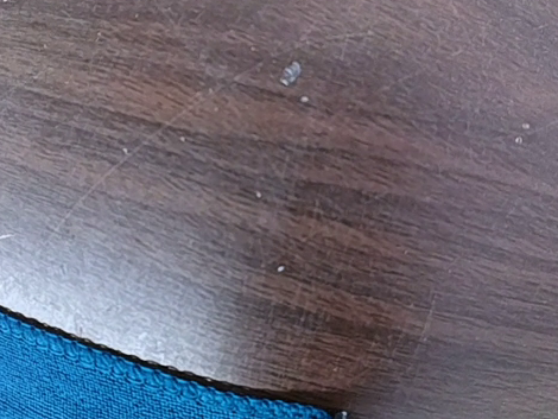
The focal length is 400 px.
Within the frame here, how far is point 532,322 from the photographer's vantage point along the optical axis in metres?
0.082

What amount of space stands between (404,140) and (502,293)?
43 mm

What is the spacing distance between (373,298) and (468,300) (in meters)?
0.022

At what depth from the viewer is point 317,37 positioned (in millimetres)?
77

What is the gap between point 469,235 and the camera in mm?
80

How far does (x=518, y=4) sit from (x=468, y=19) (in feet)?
0.047

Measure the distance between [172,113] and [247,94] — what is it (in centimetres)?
1.6

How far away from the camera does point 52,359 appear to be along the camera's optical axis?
92 millimetres

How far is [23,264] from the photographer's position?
0.089 metres

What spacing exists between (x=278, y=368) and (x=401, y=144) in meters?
0.057

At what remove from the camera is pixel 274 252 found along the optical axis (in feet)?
0.275

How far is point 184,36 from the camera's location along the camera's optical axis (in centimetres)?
7.9

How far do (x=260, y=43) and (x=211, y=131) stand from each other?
0.81 inches

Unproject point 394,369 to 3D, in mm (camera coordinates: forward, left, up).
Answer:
(86, -27, -37)

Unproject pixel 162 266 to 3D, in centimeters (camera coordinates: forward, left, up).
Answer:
(8.6, 2.6, -1.2)

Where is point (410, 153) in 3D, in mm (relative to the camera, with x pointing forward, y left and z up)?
(79, -27, 12)

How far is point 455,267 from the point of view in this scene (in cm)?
8.2

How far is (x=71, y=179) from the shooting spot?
0.085 metres
